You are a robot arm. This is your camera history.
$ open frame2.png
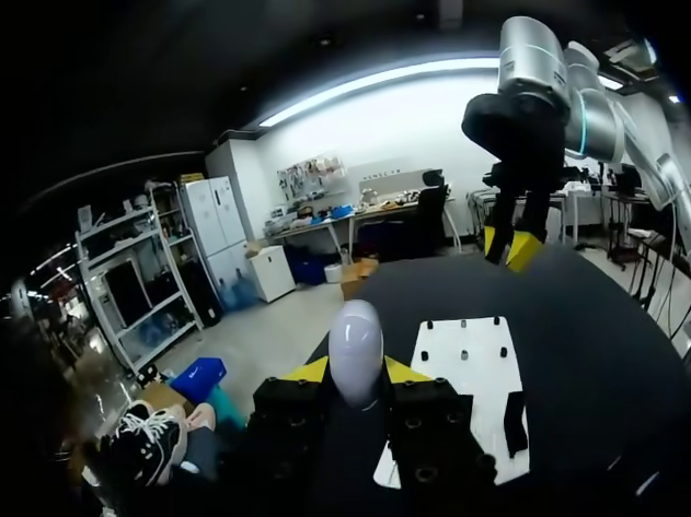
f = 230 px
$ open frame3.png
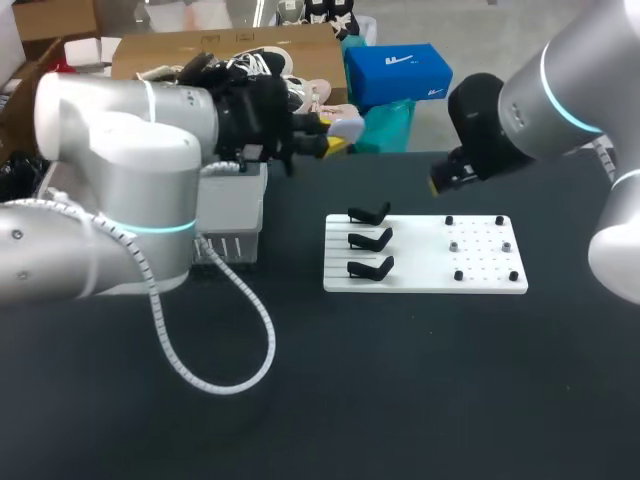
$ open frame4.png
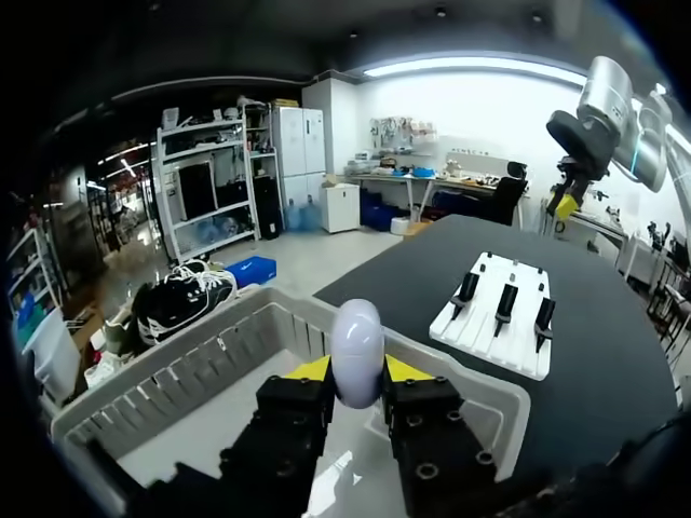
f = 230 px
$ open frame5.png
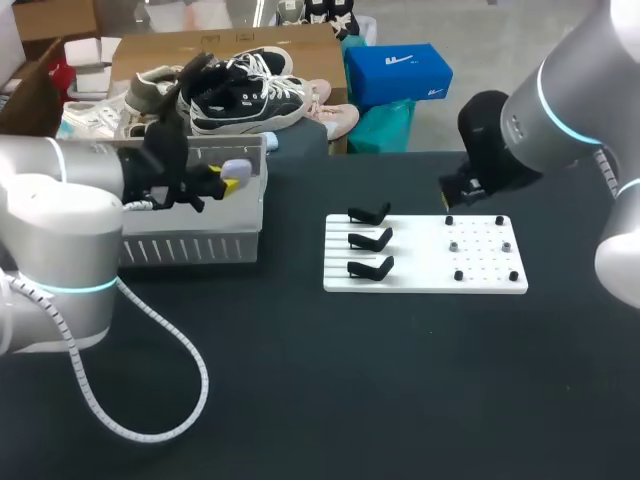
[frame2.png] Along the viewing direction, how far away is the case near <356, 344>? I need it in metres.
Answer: 0.09 m
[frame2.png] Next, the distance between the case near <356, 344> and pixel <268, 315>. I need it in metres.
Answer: 2.59 m
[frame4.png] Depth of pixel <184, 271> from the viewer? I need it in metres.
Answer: 0.46 m
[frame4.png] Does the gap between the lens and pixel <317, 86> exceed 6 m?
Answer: No
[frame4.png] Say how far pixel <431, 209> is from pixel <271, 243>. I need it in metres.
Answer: 2.13 m
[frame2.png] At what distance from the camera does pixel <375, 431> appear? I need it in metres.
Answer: 0.22 m
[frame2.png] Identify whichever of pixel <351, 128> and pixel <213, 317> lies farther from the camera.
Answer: Pixel <351, 128>
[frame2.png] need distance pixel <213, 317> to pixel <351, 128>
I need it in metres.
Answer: 3.20 m
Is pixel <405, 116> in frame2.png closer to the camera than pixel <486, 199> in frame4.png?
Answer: No
